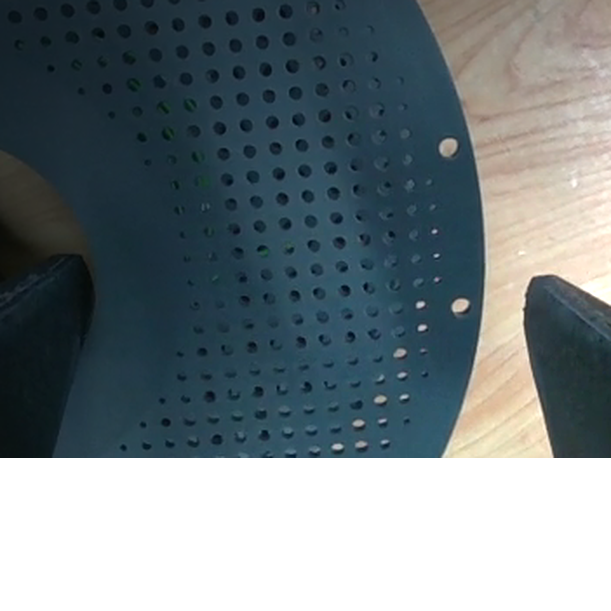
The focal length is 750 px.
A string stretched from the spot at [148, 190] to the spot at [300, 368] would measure 1.7 in.
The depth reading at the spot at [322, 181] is 5.2 in.
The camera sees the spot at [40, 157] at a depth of 5.2 in.
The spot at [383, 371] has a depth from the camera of 5.6 in.
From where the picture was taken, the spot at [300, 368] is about 5.6 in away.
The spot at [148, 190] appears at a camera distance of 5.3 in.
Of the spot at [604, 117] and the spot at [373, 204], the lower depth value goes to the spot at [373, 204].
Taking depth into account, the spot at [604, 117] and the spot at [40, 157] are 5.5 in apart.
